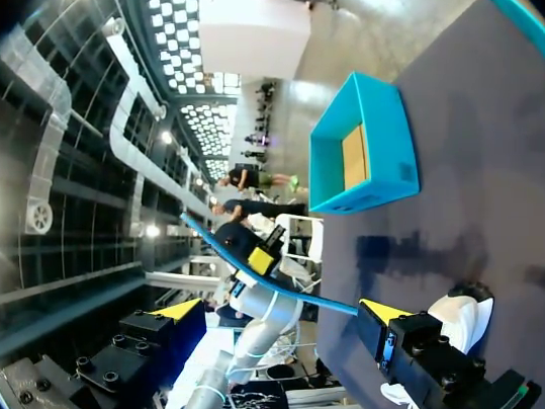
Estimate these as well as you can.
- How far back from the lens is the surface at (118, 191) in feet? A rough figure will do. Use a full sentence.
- From the look of it, the surface at (118, 191) is 16 ft from the camera.
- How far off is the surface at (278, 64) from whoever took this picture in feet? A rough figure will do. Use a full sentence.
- Along the camera's viewing axis, the surface at (278, 64) is 16 ft out.
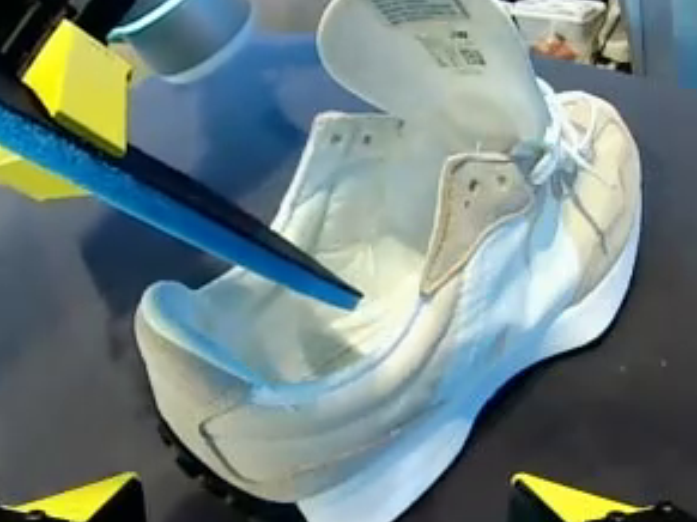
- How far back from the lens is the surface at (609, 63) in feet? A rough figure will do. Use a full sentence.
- From the look of it, the surface at (609, 63) is 6 ft from the camera.
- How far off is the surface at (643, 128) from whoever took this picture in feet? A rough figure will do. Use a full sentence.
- Along the camera's viewing axis, the surface at (643, 128) is 1 ft out.
